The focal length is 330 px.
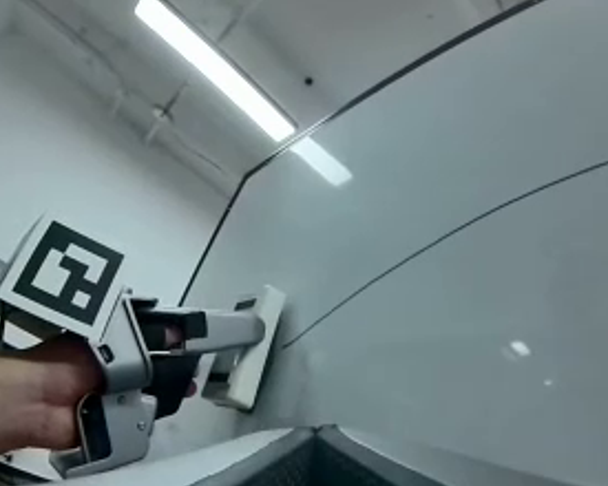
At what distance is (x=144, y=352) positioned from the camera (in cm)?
19.0

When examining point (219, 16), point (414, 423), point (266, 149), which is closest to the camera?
point (414, 423)

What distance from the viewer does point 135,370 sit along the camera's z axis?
18.6cm

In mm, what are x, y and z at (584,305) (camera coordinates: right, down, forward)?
(127, 28, 120)

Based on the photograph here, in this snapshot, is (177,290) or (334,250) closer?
(334,250)

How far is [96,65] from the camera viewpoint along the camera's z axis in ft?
7.985

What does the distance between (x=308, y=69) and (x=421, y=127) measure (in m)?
2.325

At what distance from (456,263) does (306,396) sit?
13.8 cm

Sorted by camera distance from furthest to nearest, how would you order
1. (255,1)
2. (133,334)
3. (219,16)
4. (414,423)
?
(219,16), (255,1), (133,334), (414,423)

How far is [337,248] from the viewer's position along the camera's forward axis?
30.8 cm

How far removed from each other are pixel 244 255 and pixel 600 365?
0.443 metres

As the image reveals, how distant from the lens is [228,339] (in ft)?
0.797

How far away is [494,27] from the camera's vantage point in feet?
1.077

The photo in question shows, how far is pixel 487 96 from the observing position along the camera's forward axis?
0.871ft

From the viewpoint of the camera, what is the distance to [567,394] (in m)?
0.106

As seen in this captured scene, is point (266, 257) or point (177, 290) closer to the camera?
point (266, 257)

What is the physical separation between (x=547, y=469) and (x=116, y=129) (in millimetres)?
3529

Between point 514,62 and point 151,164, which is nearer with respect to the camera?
point 514,62

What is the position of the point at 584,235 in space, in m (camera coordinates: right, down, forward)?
(0.142, -0.005, 0.136)

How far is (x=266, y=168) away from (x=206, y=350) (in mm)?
503

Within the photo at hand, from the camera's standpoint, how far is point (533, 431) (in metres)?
0.108

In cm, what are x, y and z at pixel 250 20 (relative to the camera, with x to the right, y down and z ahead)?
(-39.0, -155.8, 210.9)

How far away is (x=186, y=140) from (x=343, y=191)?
9.511 feet
